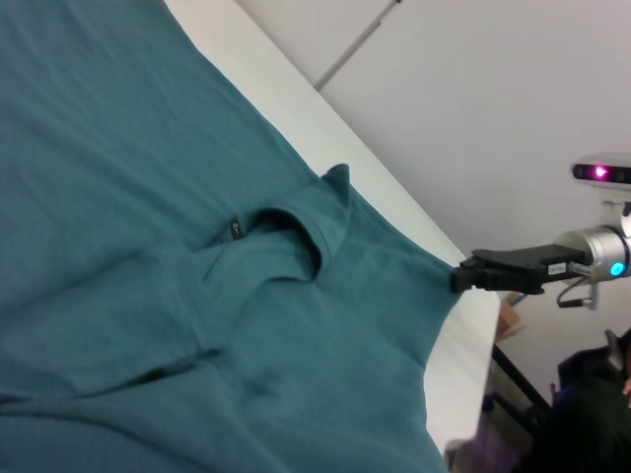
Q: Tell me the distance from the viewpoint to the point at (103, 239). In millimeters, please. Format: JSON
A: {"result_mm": 328}
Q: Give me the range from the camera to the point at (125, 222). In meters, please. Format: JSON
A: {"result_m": 0.349}
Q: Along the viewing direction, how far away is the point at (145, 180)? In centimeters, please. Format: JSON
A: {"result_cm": 38.4}
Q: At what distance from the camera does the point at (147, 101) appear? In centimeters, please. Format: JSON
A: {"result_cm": 46.2}
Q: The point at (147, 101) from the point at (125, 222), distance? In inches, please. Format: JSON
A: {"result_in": 5.9}
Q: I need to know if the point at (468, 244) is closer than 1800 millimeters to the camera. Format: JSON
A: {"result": true}
